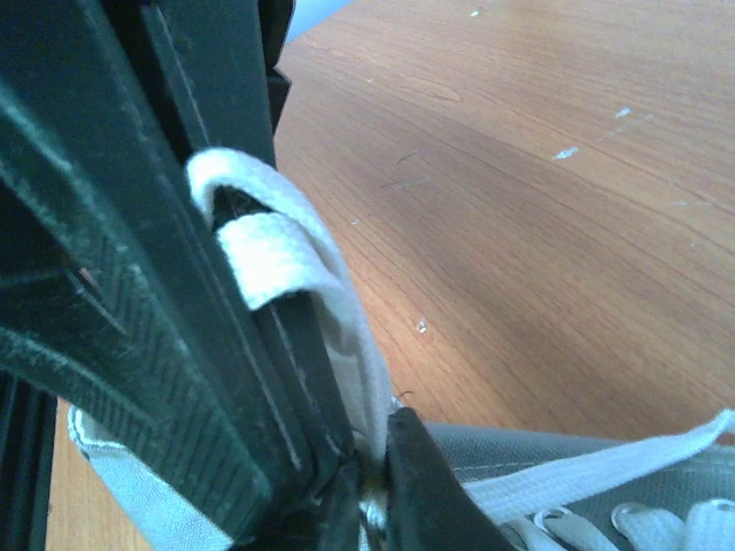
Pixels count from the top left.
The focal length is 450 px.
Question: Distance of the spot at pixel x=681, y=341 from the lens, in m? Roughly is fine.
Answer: about 0.16 meters

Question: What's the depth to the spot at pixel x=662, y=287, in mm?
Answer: about 170 millimeters

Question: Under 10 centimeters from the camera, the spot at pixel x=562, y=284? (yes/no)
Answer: no

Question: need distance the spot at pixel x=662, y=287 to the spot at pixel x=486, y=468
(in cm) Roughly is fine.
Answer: about 10 centimeters

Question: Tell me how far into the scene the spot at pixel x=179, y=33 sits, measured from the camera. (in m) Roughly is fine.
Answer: about 0.06 meters

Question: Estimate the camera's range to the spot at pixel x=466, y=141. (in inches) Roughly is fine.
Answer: about 11 inches

